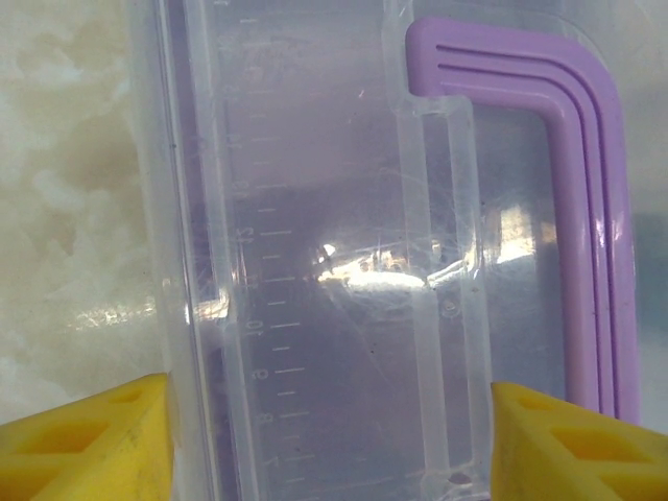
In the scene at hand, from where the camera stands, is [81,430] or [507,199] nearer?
[81,430]

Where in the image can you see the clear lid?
(313, 209)

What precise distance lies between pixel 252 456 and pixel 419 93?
0.688 feet

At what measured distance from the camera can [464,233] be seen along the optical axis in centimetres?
23.0

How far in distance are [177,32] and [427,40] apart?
12.7 cm

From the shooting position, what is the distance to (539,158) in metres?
0.24

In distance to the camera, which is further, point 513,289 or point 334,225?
point 513,289

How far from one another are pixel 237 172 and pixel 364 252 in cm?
7.8

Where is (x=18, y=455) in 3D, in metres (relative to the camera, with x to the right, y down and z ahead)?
(-0.046, 0.030, 0.061)

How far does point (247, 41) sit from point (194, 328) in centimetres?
14.8

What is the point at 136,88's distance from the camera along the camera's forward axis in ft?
0.65

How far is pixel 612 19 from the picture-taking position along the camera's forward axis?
248mm

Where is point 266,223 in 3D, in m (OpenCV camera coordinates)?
(-0.031, -0.015, 0.212)

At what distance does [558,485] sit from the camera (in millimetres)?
62

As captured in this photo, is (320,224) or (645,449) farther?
(320,224)

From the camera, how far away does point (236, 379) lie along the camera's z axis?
0.695ft

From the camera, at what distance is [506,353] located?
0.24 m

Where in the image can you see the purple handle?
(585, 209)

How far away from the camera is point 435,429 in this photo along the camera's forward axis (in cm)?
22.9
